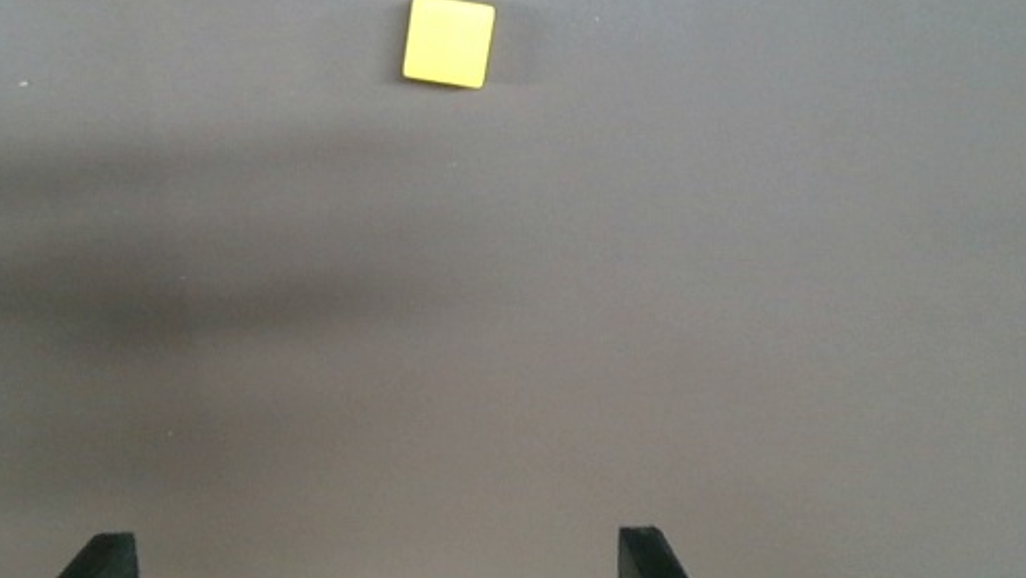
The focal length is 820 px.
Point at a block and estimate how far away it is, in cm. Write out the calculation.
Position in the image: (449, 43)
Opposite edges: (403, 36), (491, 48)
Size in pixels = √((491 - 403)² + (48 - 36)²) = 89 px
True size ≈ 5.5 cm
Depth = focal length · true size / size in pixels = 820 · 5.5 / 89 = 50.7 cm
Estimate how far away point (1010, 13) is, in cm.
53.2
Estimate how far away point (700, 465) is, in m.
0.625
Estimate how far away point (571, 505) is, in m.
0.637
